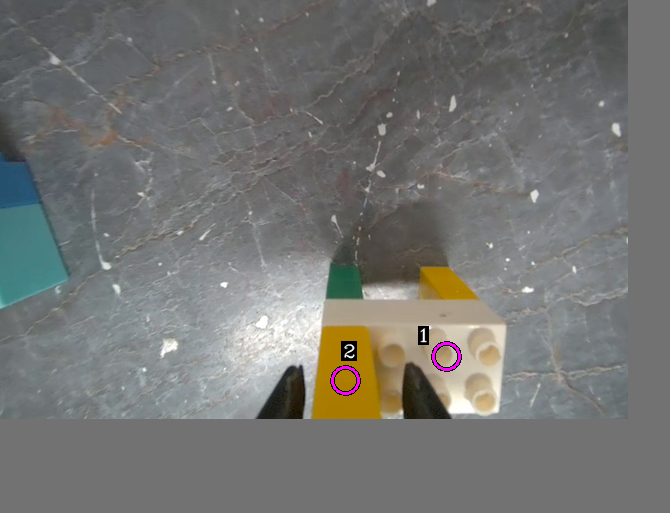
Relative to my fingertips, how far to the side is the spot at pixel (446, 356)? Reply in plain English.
1.2 in to the right, approximately.
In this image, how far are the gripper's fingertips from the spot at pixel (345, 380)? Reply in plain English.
approx 0.6 in
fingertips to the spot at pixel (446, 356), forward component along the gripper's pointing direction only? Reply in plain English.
Around 0.4 in to go.
